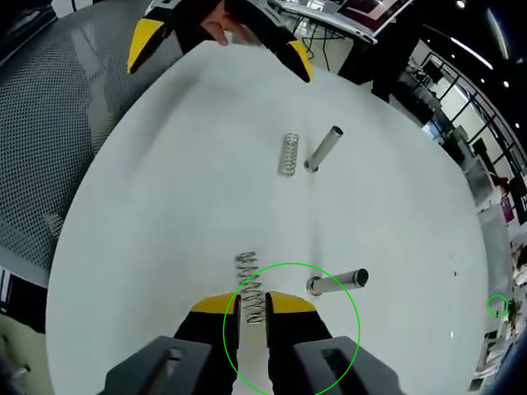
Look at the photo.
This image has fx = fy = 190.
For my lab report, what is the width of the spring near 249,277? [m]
~0.017 m.
